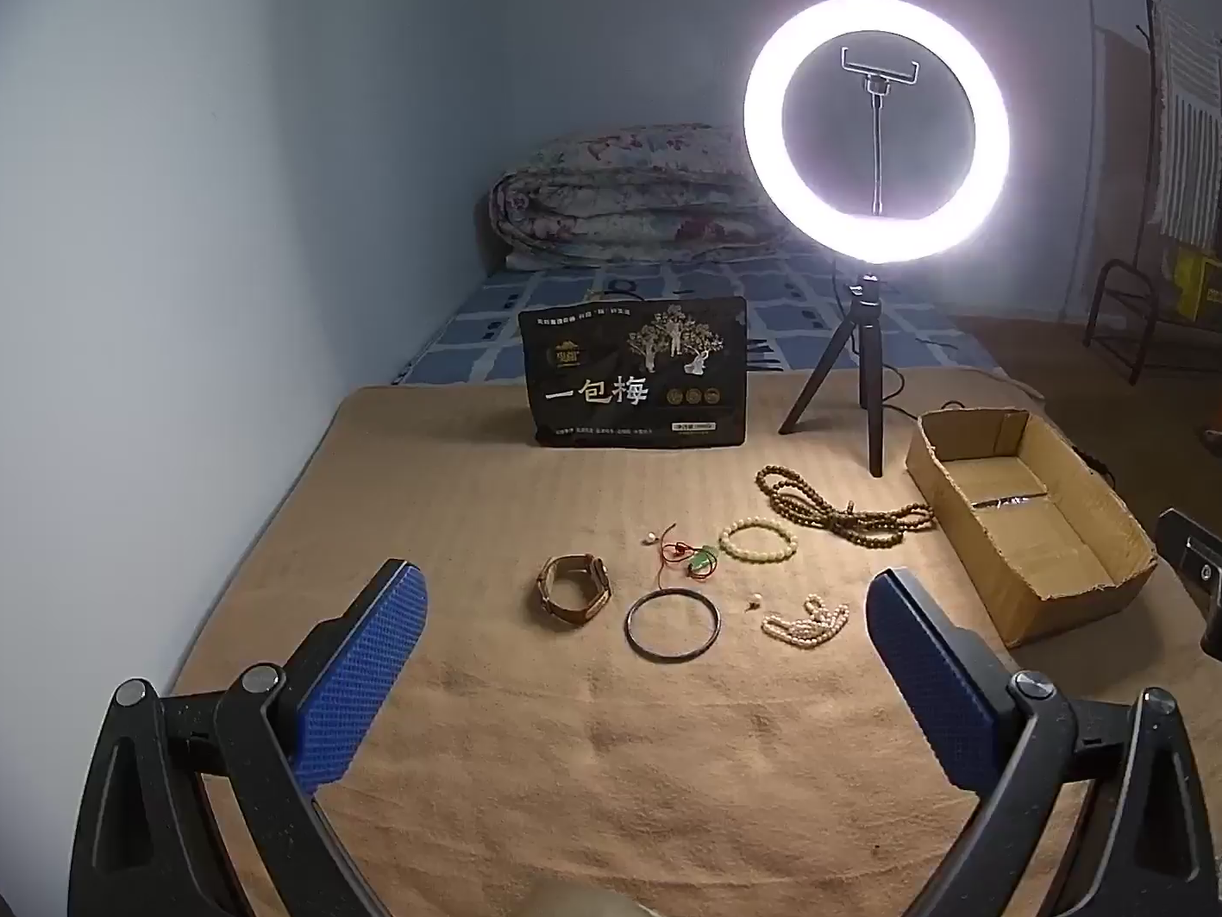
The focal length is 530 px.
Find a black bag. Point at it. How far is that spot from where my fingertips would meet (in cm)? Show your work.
Where the fingertips would meet: at (639, 555), depth ≈ 13.1 cm
Black bag: at (612, 373), depth ≈ 56.9 cm
Ahead = object depth - fingertip depth = 56.9 - 13.1 = 43.8 cm
Right of the fingertips ≈ -3.0 cm
Down from the fingertips ≈ -8.2 cm
Distance = √(ahead² + right² + down²) = √(43.8² + (-3.0)² + (-8.2)²) = 44.7 cm
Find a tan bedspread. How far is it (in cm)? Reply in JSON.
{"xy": [761, 789], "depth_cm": 26.2}
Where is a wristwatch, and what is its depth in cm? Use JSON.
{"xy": [574, 563], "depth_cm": 42.7}
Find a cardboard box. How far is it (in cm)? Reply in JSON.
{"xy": [1053, 551], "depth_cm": 38.4}
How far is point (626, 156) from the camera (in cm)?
110.2
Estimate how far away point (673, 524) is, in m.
0.476
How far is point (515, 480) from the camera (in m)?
0.542
